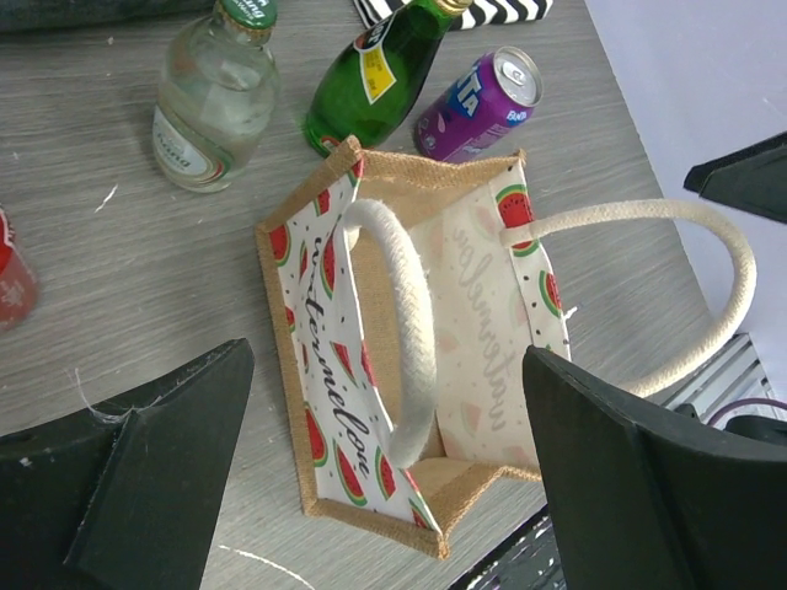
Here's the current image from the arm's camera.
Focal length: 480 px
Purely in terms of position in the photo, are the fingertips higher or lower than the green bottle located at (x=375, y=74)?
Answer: Lower
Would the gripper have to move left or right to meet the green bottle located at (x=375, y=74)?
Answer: left
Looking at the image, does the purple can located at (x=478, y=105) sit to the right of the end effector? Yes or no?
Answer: Yes
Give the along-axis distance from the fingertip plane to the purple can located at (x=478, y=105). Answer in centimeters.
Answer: 29.2
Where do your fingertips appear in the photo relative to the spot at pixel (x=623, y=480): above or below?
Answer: Above
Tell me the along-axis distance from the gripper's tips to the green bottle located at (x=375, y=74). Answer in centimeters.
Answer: 23.9
